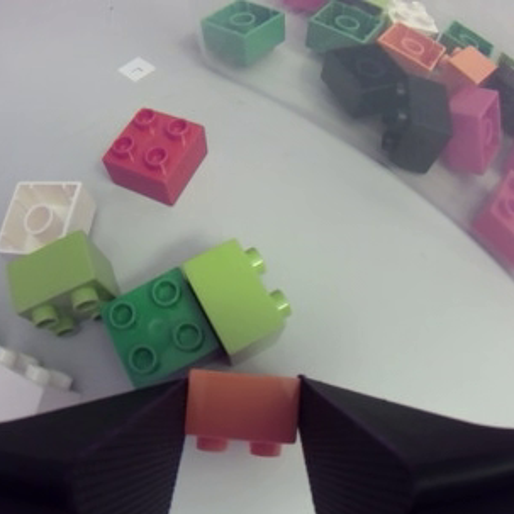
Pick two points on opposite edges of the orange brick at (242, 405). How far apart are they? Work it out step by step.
Actual size ≈ 1.8 cm
Edge pixels: (239, 440), (245, 374)
Size in pixels = √((245 - 239)² + (440 - 374)²) = 66 px
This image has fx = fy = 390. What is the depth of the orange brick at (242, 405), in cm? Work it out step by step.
Depth = focal length · actual size / size in pixels = 390 · 1.8 / 66 = 10.6 cm
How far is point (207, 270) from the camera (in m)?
0.115
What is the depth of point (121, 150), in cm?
13.9
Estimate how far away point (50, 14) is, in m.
0.211
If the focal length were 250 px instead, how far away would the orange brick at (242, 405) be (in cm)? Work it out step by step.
Depth = focal length · actual size / size in pixels = 250 · 1.8 / 66 = 6.8 cm
